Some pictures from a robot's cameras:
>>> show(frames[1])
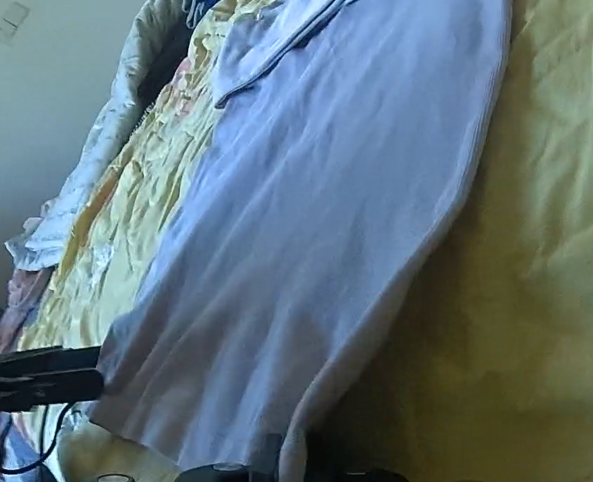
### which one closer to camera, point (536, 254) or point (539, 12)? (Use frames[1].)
point (536, 254)

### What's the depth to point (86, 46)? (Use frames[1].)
roughly 210.8 cm

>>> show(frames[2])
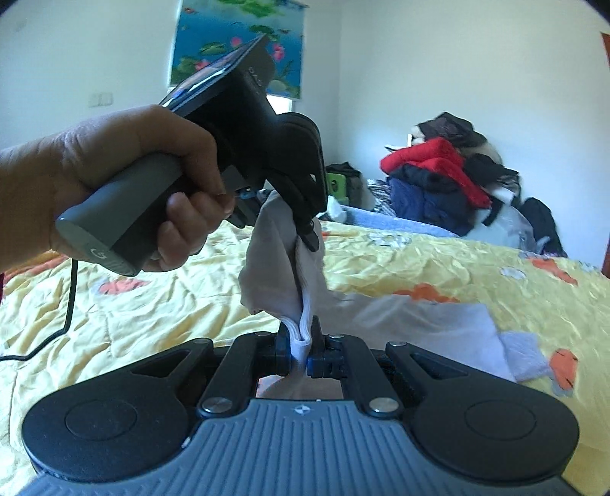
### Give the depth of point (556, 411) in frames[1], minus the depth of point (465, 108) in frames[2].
-160.3 cm

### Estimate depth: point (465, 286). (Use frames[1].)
roughly 14.1 cm

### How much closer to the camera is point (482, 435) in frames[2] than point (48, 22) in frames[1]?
198.0 cm

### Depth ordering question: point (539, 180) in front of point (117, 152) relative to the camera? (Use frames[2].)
no

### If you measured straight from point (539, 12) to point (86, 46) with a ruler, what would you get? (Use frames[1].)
roughly 232.6 cm

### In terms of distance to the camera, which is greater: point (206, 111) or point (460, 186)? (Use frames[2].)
point (460, 186)

